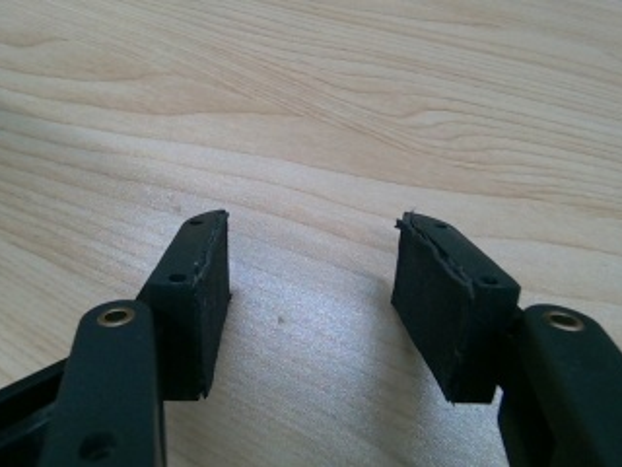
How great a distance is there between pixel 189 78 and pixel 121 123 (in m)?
0.033

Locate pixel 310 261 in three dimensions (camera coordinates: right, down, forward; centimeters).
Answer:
(-0.1, 0.8, 11.6)

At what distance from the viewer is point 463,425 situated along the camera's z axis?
0.096 meters

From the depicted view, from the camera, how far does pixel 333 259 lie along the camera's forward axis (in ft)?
0.386

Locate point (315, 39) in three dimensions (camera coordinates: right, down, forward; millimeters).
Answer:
(2, -81, 177)

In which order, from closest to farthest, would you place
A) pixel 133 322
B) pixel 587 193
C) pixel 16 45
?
pixel 133 322, pixel 587 193, pixel 16 45

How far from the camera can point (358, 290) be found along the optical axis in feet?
0.370

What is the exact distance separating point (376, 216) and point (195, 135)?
0.066m

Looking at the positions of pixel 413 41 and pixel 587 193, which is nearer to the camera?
pixel 587 193

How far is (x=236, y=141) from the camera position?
140 mm

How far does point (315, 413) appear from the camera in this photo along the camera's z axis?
94 millimetres

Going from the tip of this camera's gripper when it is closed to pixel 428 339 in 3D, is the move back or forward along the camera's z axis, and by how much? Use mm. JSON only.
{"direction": "back", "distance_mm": 29}

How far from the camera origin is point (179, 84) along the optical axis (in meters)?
0.155

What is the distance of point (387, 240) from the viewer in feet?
0.402

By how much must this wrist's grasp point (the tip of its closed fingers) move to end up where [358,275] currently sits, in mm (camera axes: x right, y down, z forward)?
(13, 3, 3)

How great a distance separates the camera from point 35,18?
174 mm

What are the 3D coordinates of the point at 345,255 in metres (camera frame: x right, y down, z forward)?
(0.009, 0.006, 0.118)

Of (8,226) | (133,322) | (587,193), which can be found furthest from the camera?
(587,193)

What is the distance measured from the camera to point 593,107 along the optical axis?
16.3 cm

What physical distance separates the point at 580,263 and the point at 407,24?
0.123 m

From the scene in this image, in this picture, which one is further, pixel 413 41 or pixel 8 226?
pixel 413 41

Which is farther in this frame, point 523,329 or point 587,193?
point 587,193

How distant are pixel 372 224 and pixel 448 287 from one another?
5.0cm

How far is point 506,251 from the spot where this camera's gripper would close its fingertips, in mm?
56

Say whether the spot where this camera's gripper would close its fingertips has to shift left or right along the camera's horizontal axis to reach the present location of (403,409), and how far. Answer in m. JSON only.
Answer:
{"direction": "right", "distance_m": 0.021}

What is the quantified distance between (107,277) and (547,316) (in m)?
0.100

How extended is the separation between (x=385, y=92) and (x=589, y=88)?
0.079 m
